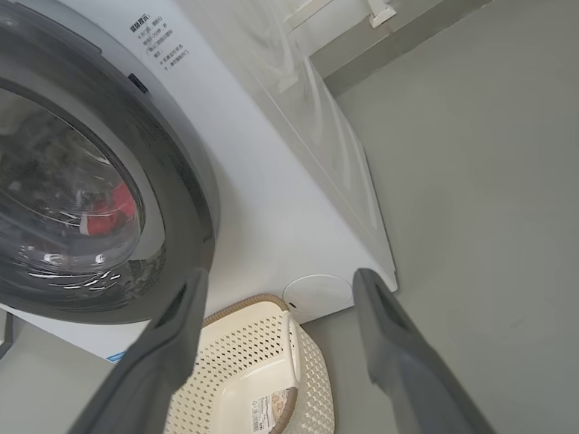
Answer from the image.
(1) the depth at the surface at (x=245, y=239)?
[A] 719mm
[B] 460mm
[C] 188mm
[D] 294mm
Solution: B
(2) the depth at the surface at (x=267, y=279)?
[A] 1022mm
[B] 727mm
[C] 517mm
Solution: C
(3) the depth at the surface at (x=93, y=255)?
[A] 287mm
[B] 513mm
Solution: B
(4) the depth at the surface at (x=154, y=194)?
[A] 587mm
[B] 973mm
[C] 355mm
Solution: C
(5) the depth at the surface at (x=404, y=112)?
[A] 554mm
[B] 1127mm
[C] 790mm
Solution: C
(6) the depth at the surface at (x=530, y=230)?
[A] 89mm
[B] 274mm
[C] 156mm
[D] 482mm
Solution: D
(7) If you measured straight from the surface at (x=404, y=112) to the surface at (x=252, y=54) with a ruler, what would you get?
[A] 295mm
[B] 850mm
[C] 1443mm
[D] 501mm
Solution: D
